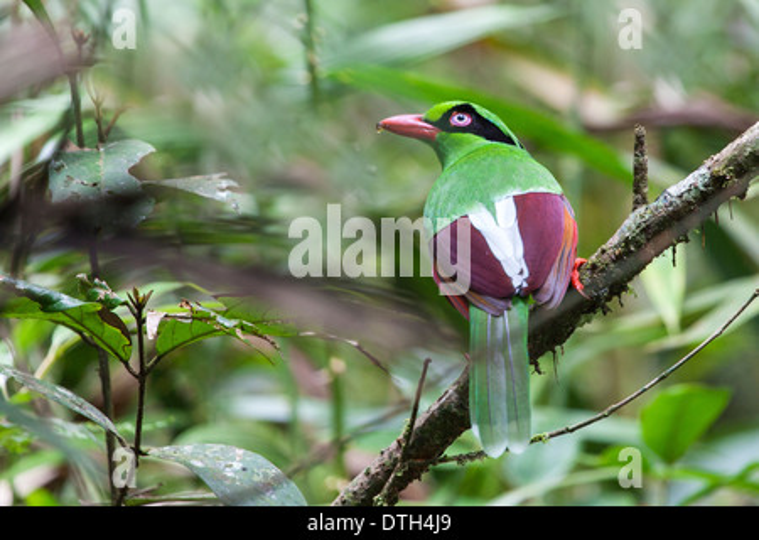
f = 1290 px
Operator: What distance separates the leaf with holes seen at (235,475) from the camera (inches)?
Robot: 33 inches.
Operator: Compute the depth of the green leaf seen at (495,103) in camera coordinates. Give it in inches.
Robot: 45 inches.
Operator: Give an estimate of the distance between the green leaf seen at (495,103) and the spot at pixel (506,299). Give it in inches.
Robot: 14 inches.
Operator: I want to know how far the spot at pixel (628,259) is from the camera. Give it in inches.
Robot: 35 inches.
